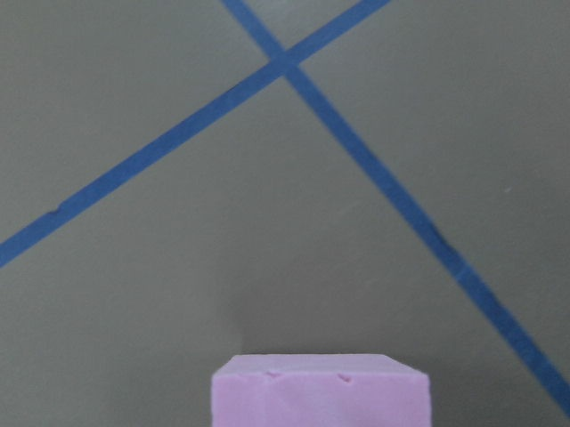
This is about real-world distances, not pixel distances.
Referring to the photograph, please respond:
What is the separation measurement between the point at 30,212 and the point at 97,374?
8.4cm

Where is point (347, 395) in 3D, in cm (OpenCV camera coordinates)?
(2.0, 5.7, 13.1)

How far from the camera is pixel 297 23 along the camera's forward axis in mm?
225

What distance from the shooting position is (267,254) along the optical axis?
0.196 meters

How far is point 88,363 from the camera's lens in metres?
0.184

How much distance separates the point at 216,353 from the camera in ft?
0.611

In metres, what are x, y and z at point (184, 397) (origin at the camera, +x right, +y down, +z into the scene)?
(-0.044, 0.080, 0.182)

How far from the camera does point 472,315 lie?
0.628 feet

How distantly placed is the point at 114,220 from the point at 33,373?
0.249 ft

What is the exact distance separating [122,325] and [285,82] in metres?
0.144

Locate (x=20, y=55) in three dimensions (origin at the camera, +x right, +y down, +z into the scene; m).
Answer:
(-0.141, -0.085, 0.218)

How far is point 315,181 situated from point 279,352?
8.3 cm

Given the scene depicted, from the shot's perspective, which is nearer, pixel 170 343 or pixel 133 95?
pixel 170 343

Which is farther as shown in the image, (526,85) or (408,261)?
(526,85)

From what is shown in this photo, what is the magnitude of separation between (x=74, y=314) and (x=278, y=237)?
100 millimetres

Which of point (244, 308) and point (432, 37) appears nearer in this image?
point (244, 308)

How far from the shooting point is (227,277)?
194 millimetres

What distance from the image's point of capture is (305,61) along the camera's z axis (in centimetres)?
21.9

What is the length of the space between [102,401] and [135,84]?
154mm

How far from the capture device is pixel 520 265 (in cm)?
19.7

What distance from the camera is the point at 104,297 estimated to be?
0.191 meters
